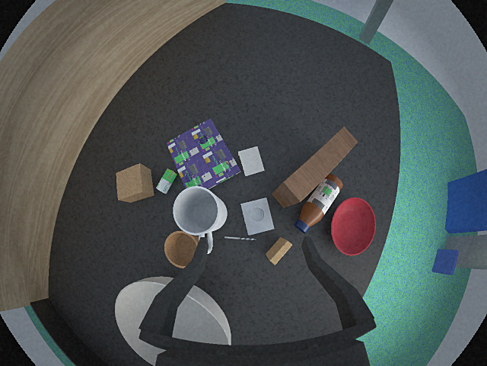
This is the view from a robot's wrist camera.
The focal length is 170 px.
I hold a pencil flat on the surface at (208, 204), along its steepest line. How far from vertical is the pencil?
About 90 deg
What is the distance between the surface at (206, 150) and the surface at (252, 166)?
About 0.10 m
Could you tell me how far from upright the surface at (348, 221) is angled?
About 90 deg
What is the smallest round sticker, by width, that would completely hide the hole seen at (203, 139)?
About 0.02 m
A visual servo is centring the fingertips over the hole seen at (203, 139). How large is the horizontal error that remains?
About 0.22 m
